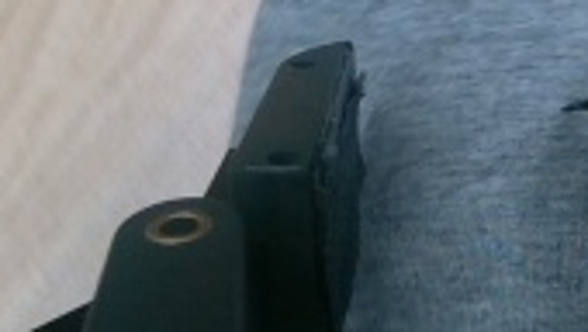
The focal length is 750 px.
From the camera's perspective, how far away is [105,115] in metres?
0.127

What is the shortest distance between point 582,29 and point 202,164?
0.206ft

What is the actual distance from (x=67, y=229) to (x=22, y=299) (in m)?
0.011

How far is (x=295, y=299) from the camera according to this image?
82 millimetres

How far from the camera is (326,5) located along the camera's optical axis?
0.373ft

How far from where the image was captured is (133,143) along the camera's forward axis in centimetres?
12.5

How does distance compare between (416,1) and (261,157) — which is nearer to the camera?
(261,157)

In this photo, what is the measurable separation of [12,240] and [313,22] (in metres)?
0.056

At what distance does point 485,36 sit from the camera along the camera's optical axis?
111mm

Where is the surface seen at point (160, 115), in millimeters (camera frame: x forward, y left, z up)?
(125, 21, 8)

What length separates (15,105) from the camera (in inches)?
5.17

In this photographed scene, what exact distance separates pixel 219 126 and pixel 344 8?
0.027m

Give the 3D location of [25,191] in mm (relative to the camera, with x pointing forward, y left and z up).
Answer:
(126, 41, -4)

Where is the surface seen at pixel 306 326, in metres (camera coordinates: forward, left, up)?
(0.083, -0.002, -0.017)

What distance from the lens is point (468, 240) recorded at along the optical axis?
9.9cm

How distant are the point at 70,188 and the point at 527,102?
71 mm

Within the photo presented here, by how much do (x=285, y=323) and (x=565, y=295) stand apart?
37mm

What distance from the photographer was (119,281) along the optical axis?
0.071 meters

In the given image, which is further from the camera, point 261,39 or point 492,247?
point 261,39

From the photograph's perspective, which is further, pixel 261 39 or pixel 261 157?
pixel 261 39

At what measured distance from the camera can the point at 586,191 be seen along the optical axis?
9.8 cm
